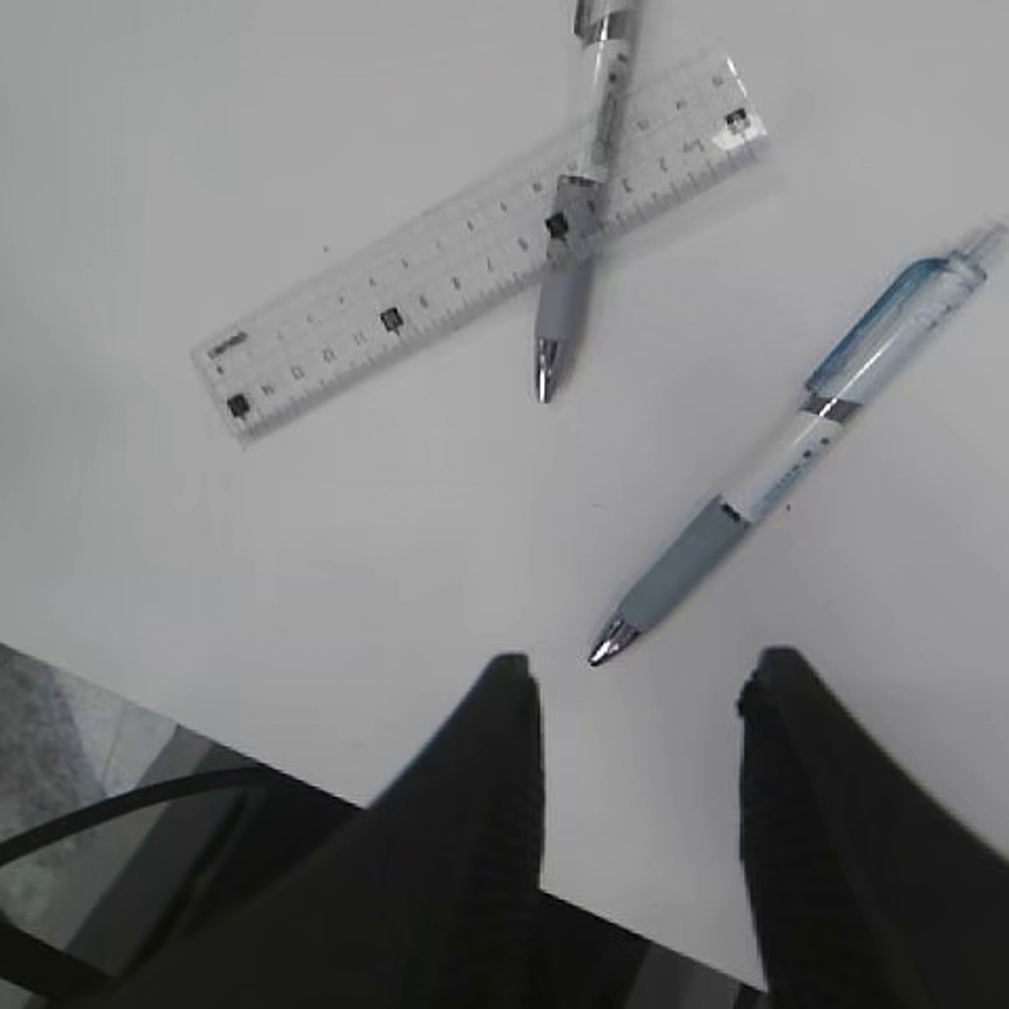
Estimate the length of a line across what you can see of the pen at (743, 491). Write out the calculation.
Actual size ≈ 14.9 cm
Edge pixels: (589, 658), (991, 225)
Apparent size = √((991 − 589)² + (658 − 225)²) = 591 px
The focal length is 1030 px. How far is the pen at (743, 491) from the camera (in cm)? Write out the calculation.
Distance from the camera = focal length × actual size / apparent size = 1030 × 14.9 / 591 = 26.0 cm
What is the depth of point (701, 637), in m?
0.271
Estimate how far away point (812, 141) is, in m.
0.257
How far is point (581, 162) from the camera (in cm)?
25.4
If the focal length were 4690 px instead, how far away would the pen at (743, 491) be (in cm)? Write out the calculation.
Distance from the camera = focal length × actual size / apparent size = 4690 × 14.9 / 591 = 118.2 cm
